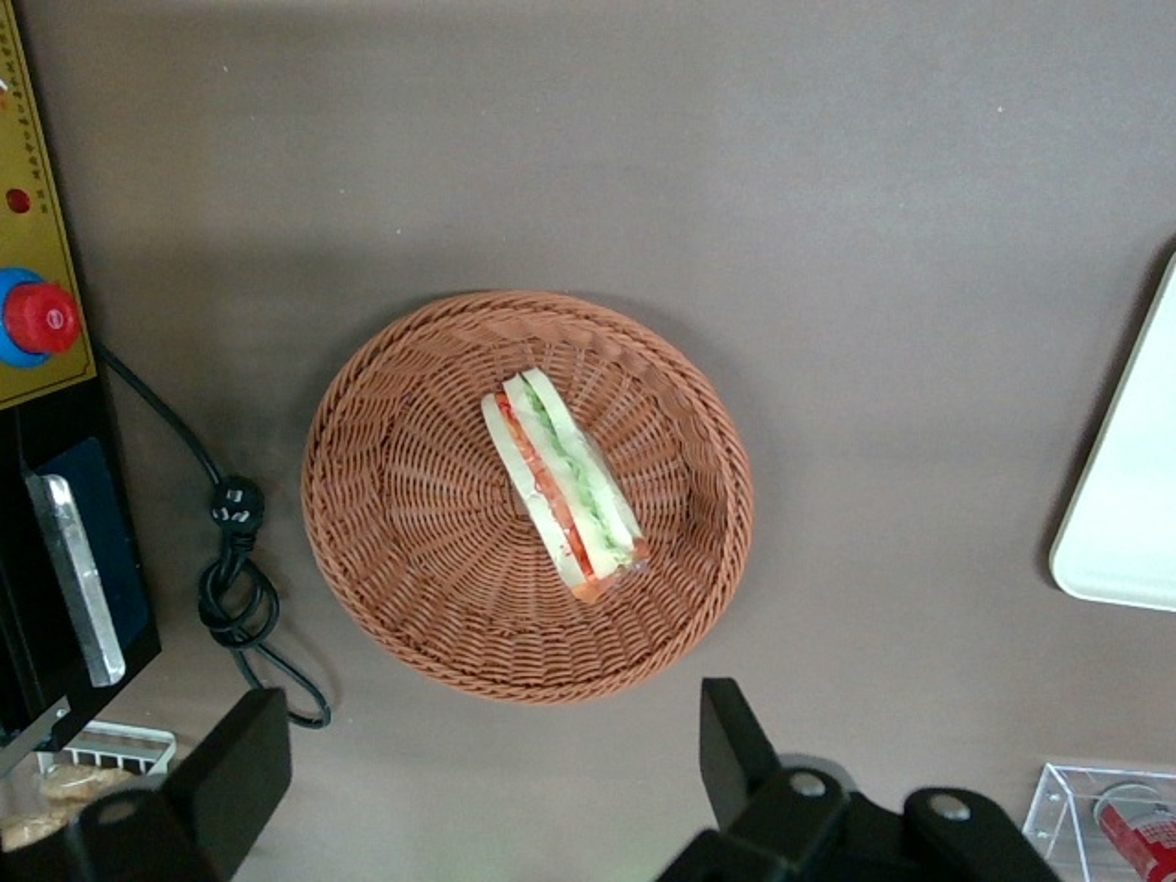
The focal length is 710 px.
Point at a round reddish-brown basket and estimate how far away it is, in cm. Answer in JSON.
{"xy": [403, 554], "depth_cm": 52.2}
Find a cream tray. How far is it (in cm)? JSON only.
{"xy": [1125, 498], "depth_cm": 49.0}
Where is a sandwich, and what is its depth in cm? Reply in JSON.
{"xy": [561, 480], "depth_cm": 41.2}
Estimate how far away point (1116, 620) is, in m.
0.526
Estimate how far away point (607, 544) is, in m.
0.389
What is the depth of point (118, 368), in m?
0.493
